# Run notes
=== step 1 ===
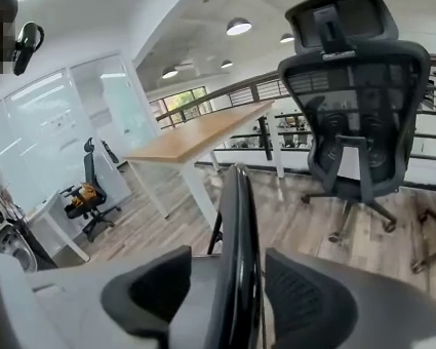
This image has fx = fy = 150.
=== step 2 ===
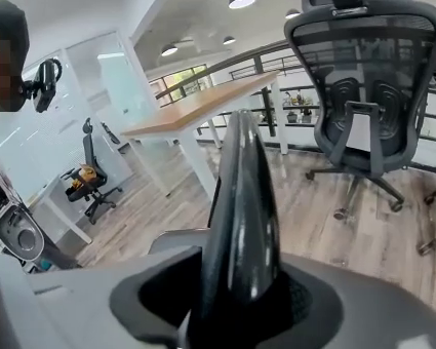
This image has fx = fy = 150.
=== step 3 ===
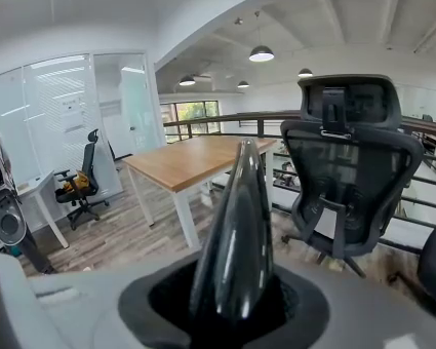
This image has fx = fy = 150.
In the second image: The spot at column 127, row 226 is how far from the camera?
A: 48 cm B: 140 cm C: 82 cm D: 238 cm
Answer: B: 140 cm
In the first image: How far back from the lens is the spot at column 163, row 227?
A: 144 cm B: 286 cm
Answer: A: 144 cm
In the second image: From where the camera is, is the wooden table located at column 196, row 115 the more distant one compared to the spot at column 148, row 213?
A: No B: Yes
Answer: A: No
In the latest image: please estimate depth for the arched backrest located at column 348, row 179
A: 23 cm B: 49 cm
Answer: B: 49 cm
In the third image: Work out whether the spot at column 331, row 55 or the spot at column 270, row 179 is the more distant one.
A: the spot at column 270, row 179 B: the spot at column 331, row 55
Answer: B: the spot at column 331, row 55
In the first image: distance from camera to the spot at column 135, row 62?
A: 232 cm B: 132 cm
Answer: A: 232 cm
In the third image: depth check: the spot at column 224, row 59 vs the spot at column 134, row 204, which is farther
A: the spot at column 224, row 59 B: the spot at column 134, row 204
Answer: A: the spot at column 224, row 59
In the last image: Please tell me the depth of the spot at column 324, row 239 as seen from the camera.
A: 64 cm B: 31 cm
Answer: A: 64 cm
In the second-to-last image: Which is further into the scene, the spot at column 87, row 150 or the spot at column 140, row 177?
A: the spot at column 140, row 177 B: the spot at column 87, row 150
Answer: A: the spot at column 140, row 177
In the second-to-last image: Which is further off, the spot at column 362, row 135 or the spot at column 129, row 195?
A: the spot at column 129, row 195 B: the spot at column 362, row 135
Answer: A: the spot at column 129, row 195
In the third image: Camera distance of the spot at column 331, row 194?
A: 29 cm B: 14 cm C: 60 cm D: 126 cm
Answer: C: 60 cm
